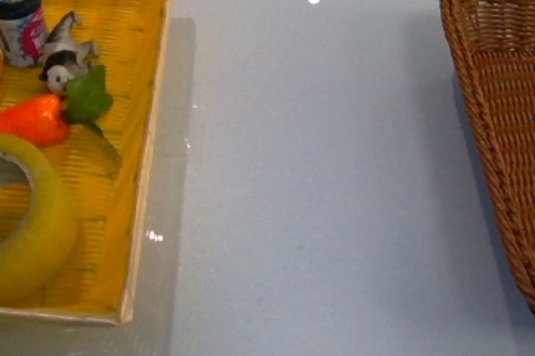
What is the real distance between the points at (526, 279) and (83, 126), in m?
0.36
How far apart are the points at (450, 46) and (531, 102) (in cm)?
9.7
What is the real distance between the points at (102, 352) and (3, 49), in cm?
30.6
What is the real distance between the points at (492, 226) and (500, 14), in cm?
27.1
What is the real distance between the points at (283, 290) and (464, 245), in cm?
14.9
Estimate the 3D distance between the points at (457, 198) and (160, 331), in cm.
26.5
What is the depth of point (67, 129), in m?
0.49
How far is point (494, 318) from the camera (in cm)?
43.0
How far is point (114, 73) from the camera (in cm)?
56.2
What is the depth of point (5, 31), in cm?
53.0
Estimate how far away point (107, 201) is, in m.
0.46
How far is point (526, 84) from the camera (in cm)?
54.3
